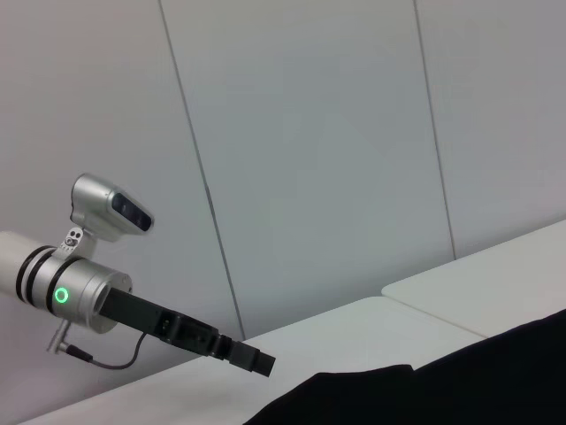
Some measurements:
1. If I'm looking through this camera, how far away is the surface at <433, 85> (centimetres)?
88.9
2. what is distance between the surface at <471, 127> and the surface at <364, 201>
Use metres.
0.232
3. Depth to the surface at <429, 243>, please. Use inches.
36.6
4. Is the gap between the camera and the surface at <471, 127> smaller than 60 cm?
no
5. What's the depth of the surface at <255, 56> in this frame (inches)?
31.0
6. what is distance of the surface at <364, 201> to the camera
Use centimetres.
87.8
